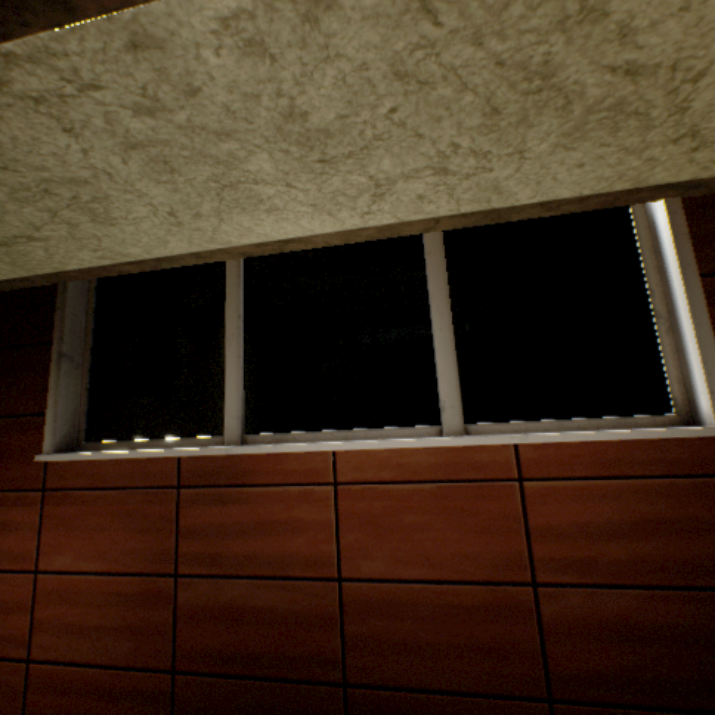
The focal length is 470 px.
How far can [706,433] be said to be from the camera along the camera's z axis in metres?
2.40

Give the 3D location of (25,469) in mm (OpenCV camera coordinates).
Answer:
(-2278, 755, 3177)

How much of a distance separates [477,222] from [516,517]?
1638 mm

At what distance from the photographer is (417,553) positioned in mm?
2668

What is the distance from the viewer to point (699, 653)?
94.6 inches

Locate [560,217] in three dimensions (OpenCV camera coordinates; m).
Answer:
(1.24, -0.87, 2.93)

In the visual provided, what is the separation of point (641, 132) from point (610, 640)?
91.7 inches

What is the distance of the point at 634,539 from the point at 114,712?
3015 millimetres

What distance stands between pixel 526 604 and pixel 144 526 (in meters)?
2.22

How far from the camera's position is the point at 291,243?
289 centimetres

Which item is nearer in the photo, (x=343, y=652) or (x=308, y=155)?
(x=308, y=155)

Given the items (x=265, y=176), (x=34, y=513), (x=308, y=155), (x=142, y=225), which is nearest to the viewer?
(x=308, y=155)

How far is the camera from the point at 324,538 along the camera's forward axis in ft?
9.07

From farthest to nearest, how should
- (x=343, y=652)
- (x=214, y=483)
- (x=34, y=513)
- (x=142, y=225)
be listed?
(x=34, y=513)
(x=214, y=483)
(x=343, y=652)
(x=142, y=225)

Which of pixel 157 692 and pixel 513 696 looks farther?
pixel 157 692

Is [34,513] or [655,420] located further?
[34,513]

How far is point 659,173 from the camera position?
92.6 inches

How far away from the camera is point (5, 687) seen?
118 inches

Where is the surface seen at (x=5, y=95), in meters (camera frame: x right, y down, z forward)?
(-1.19, -0.89, 1.45)

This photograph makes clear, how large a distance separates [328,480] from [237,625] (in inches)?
37.6

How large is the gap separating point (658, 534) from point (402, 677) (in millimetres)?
1462

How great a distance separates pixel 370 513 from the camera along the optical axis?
274cm

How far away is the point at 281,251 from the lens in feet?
9.92
